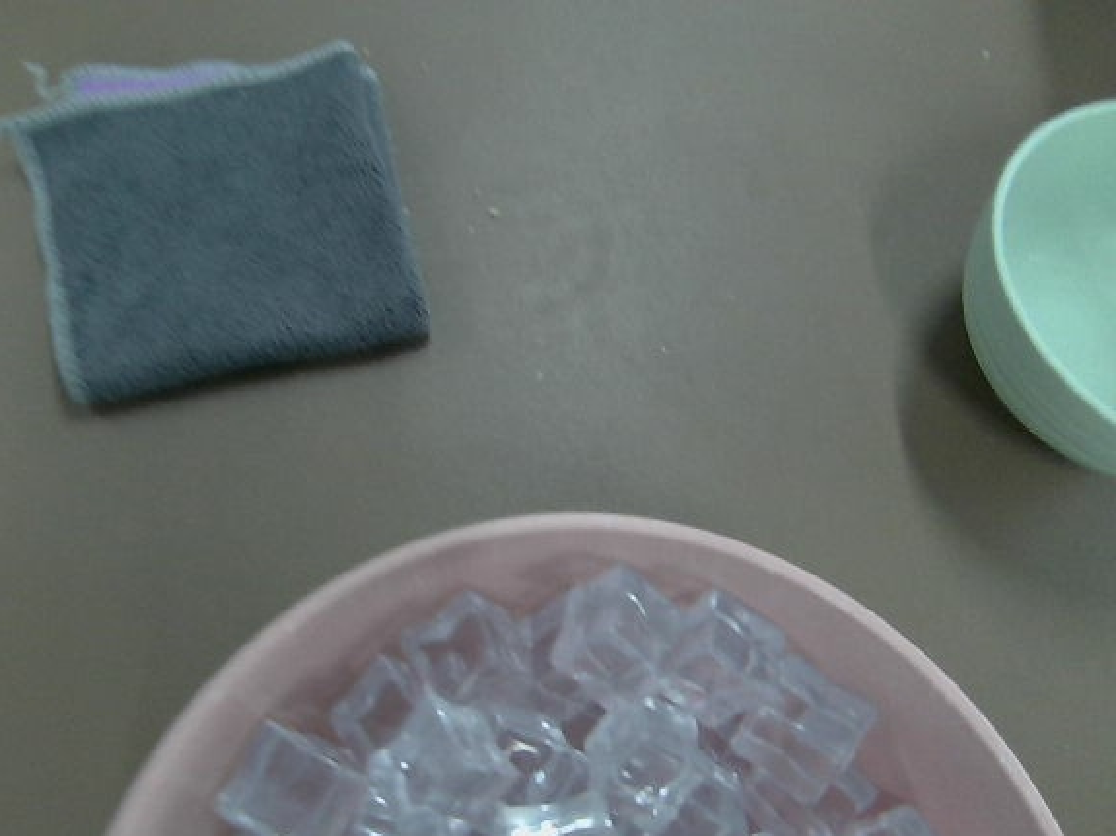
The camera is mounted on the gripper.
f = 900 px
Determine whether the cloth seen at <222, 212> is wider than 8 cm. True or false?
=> True
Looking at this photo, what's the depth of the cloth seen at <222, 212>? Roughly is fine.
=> 0.32 m
